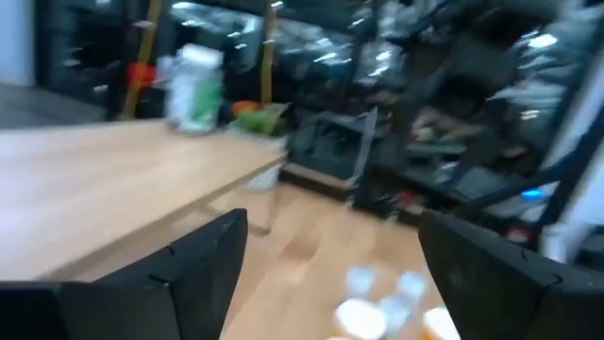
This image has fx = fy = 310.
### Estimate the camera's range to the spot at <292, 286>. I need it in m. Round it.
Roughly 0.43 m.

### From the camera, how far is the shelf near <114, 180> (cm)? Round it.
Close to 26 cm.

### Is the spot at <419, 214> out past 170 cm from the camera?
no

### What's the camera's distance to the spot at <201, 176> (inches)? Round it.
It's about 13 in away.

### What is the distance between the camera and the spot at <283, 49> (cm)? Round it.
Roughly 126 cm from the viewpoint.

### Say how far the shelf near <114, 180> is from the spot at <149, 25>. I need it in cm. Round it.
It comes to 104 cm.

